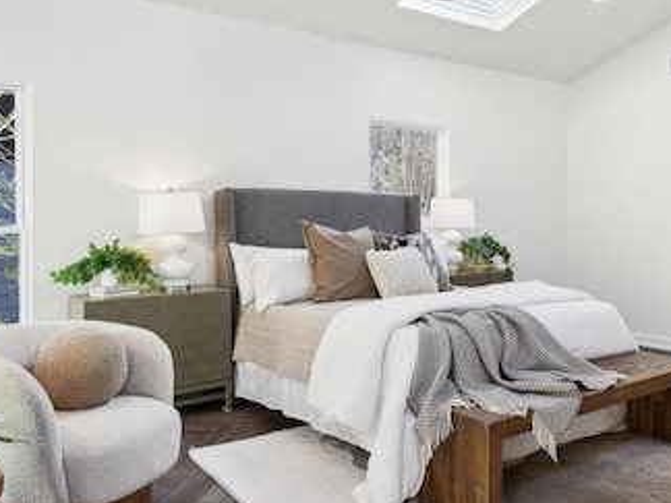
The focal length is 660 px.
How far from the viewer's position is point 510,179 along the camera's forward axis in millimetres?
6336

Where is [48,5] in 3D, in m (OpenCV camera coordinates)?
(-1.70, -1.49, 4.12)

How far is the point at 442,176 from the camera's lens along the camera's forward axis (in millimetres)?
6023

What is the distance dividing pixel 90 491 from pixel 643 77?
566 cm

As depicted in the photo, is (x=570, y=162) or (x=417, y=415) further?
(x=570, y=162)

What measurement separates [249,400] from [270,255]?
940 millimetres

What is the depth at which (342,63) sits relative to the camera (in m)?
5.32

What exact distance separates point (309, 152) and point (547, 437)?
3121mm

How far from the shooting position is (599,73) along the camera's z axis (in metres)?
6.34

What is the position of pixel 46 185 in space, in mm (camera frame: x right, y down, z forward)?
(-1710, -406, 4157)

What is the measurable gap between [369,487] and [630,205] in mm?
4517

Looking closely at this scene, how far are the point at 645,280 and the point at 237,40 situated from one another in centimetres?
424

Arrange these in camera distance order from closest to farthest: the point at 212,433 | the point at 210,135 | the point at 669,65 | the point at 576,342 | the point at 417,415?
the point at 417,415 < the point at 576,342 < the point at 212,433 < the point at 210,135 < the point at 669,65

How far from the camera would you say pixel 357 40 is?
5344mm

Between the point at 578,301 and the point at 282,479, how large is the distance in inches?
72.9

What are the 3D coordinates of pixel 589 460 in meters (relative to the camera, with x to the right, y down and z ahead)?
(1.27, 1.04, 3.24)

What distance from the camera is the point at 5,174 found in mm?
4143

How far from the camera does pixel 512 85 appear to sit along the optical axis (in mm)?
6322

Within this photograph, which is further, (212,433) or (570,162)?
(570,162)

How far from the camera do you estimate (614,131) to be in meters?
6.24

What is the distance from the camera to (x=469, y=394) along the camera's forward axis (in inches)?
109

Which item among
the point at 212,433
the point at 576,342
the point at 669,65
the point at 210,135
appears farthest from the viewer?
the point at 669,65

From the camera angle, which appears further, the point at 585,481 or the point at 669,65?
the point at 669,65
